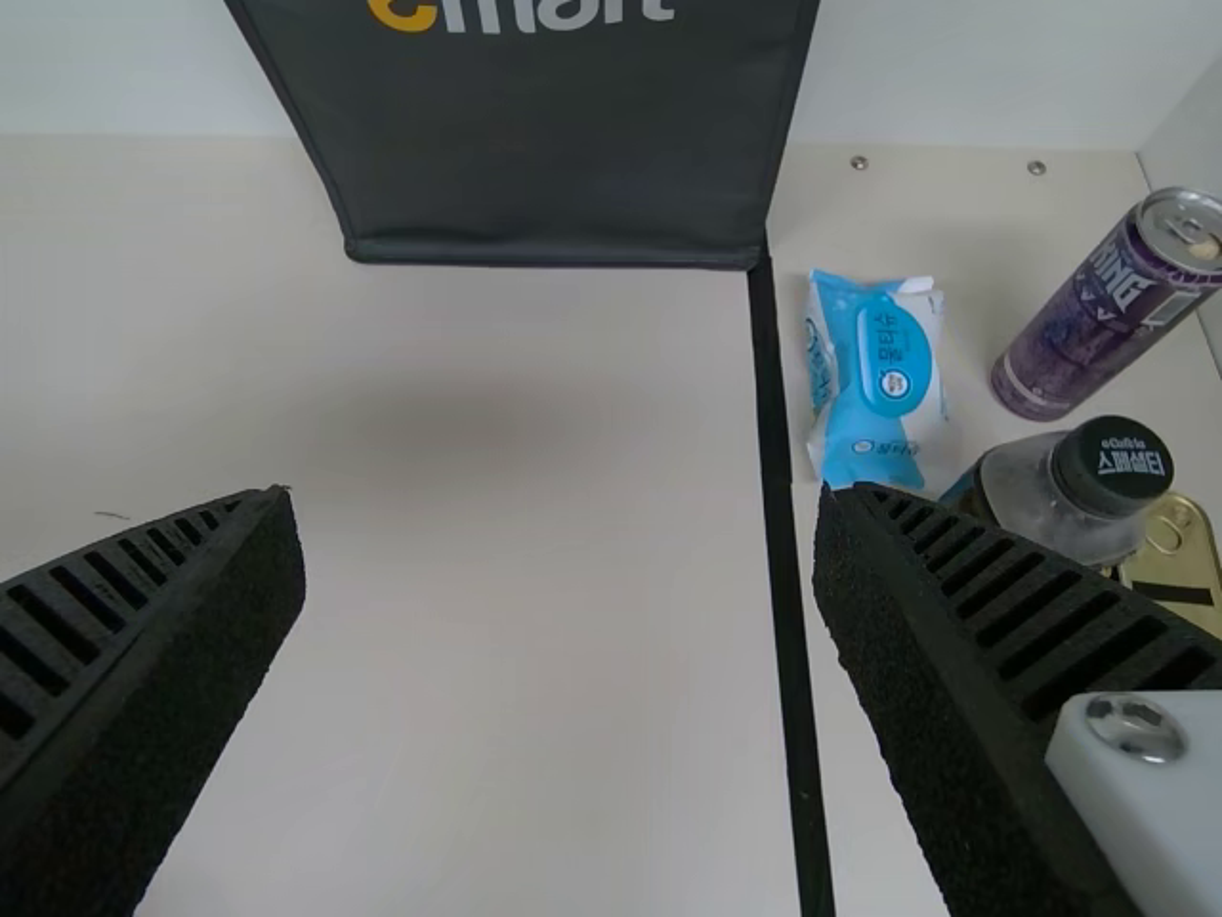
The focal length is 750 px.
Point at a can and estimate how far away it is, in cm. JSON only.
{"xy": [1156, 266], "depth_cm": 35.6}
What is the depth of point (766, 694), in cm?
41.9
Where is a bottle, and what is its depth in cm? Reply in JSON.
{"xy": [1072, 491], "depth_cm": 30.4}
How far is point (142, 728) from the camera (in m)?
0.07
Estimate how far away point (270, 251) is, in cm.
54.6
